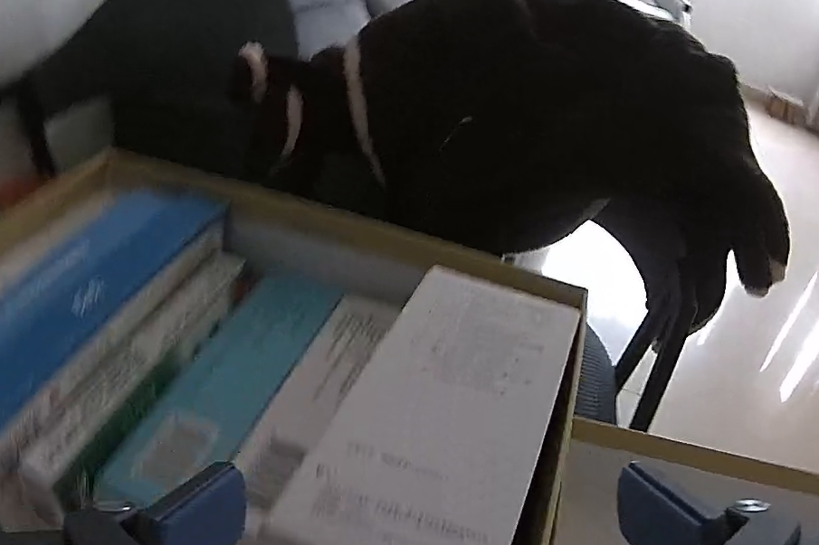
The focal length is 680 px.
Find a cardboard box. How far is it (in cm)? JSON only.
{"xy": [393, 529], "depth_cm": 16.4}
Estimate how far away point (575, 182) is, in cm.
78.0
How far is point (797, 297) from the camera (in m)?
2.17
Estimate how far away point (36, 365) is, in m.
0.19
